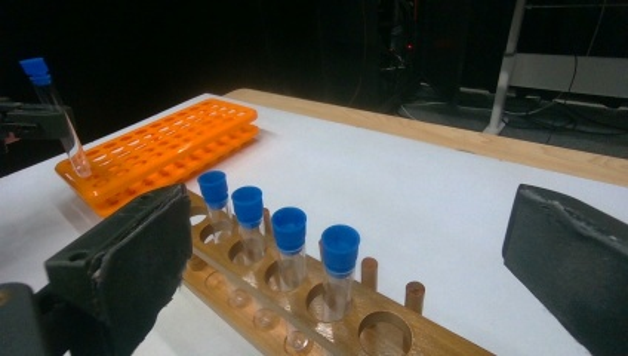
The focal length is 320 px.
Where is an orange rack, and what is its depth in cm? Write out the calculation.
Position in the image: (160, 155)
Opposite edges: (76, 191), (255, 113)
Span in pixels = √((255 - 76)² + (191 - 113)²) = 195 px
Physical span ≈ 23.7 cm
Depth = focal length × physical span / span in pixels = 320 × 23.7 / 195 = 38.9 cm
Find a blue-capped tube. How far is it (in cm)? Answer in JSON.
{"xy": [341, 238], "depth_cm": 14.1}
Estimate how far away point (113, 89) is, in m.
1.05
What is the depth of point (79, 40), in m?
0.93
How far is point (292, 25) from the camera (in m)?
1.59
